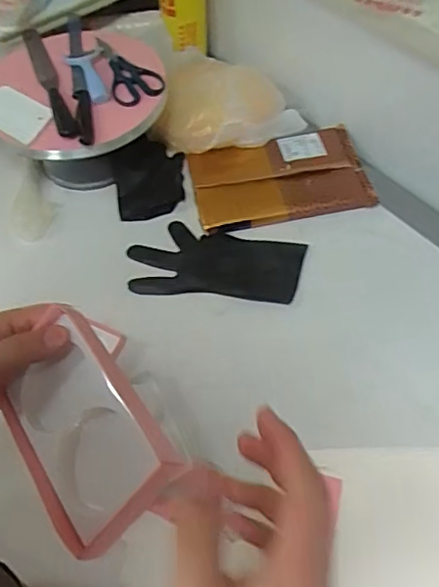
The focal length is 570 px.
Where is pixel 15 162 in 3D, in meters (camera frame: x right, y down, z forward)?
(-0.336, -0.215, 0.925)

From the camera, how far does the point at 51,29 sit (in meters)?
0.997

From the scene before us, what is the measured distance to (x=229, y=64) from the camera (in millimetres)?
1033

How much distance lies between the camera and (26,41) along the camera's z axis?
38.42 inches

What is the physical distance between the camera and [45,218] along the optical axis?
0.898 metres

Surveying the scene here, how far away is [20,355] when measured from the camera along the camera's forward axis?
384 mm

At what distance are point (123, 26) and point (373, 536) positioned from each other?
101.3 cm

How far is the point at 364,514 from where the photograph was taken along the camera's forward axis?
647 millimetres

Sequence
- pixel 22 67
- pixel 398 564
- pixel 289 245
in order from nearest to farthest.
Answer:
pixel 398 564 < pixel 289 245 < pixel 22 67

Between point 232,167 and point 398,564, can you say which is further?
point 232,167

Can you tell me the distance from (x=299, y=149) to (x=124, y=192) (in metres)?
0.298

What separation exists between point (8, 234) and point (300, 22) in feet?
1.924

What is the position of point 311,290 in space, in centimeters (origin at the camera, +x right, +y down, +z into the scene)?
(12.9, -0.5, 81.3)

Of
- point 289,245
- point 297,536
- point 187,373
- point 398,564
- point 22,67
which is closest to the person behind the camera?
point 297,536

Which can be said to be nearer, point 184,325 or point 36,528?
point 36,528

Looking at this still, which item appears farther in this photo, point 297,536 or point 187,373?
point 187,373

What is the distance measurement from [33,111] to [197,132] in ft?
0.828

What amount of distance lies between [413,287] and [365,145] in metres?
0.365

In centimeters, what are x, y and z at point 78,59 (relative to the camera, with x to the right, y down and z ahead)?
(-21.9, -36.4, 87.0)

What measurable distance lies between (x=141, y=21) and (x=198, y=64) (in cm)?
22.4

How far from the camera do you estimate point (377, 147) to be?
1040 millimetres

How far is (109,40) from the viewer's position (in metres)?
0.944

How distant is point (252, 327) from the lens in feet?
2.591
